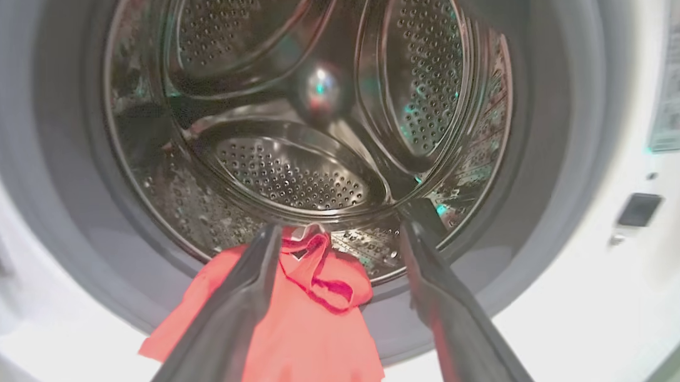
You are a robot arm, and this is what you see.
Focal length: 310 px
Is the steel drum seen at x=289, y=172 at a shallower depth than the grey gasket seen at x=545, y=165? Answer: no
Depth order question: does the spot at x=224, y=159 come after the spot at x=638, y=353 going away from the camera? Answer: yes
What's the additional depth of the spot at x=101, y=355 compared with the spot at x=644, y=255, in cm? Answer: Estimated 4.6 centimeters.
